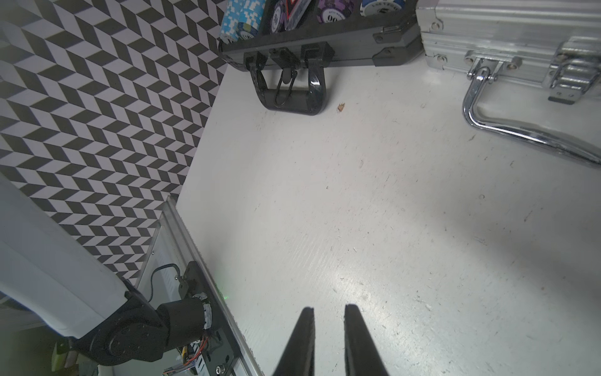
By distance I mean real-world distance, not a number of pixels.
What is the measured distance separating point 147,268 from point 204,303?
0.308 metres

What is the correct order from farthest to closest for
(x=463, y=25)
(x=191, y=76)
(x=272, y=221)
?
(x=191, y=76)
(x=272, y=221)
(x=463, y=25)

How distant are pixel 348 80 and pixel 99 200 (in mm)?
515

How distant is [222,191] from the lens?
37.1cm

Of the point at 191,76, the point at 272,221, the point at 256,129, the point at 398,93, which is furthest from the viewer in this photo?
the point at 191,76

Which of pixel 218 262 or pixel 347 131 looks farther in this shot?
pixel 218 262

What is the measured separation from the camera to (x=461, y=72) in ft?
0.592

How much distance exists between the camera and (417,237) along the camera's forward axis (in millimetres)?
186

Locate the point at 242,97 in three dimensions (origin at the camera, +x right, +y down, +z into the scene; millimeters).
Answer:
(-116, -159, 379)

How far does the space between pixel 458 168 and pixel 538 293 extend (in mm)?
94

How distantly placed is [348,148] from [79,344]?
1.145ft

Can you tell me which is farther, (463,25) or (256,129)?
(256,129)

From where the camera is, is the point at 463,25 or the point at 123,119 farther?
the point at 123,119

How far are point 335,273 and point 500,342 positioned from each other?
13.2cm

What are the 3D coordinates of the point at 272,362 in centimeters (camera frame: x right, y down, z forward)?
(-4.2, 19.4, 25.6)

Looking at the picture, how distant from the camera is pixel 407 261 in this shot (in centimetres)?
18.8

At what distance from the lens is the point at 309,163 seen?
10.52 inches

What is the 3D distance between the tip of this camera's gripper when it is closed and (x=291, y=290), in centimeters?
17.5

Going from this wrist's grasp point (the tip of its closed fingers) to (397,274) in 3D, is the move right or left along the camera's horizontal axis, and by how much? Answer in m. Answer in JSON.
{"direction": "right", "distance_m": 0.077}

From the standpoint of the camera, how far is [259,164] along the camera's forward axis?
1.063 ft

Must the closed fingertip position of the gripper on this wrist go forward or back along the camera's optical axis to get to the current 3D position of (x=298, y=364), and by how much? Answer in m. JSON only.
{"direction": "back", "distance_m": 0.031}

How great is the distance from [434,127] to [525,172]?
0.233 ft

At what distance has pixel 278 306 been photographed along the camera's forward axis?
0.264 metres

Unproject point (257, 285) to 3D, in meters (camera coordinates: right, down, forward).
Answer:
(-0.067, 0.119, 0.289)

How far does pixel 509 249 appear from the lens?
0.151 meters

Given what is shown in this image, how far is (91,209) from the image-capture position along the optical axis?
1.379 ft

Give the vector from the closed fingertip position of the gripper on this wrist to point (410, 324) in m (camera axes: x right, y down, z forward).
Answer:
(0.084, 0.054, 0.085)
